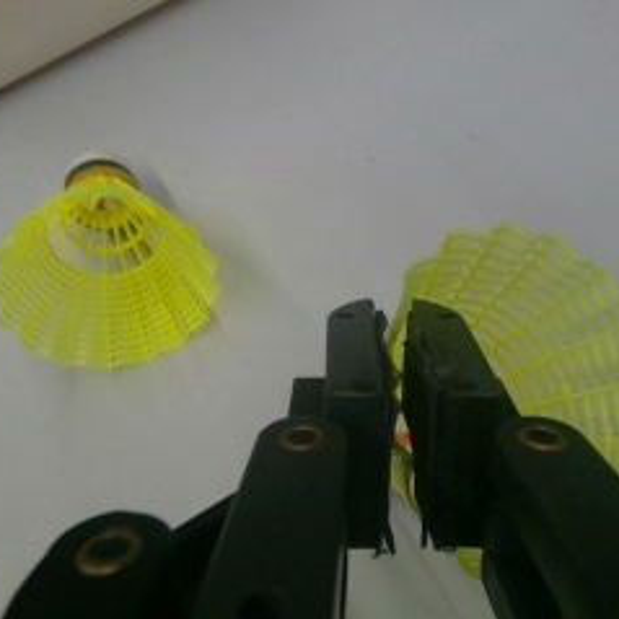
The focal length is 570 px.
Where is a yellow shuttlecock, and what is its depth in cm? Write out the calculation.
Position in the image: (102, 288)
Endpoints: (34, 212), (169, 348)
Size in pixels = sqrt((169 - 34)**2 + (348 - 212)**2) = 192 px
Real size ~ 5.9 cm
Depth = focal length * real size / size in pixels = 570 * 5.9 / 192 = 17.5 cm
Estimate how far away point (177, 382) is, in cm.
18.8
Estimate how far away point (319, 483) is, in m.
0.064
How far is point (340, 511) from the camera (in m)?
0.060
